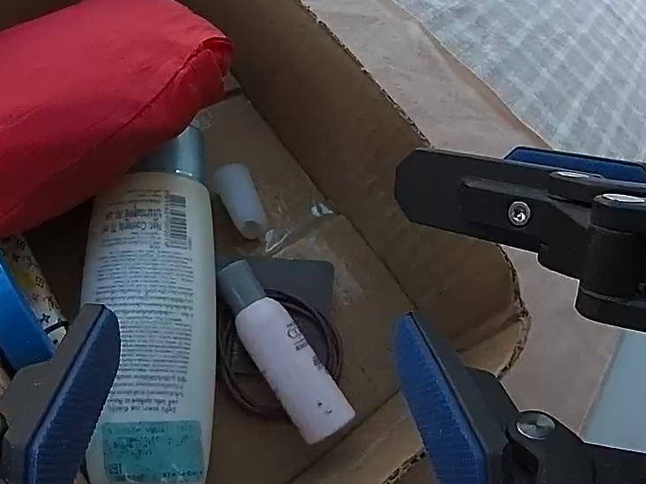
**Question:** Tell me the width of the small white bottle @ (271, 335) in the real world.
**Answer:** Roughly 2.0 centimetres.

**Question:** Please compare the red pouch @ (41, 113) and the cardboard box @ (321, 137) and say which is nearer to the camera.
**Answer:** The red pouch.

**Question:** How far is the small white bottle @ (271, 335) from me, looking through this camera?
**Answer:** Roughly 18.2 centimetres.

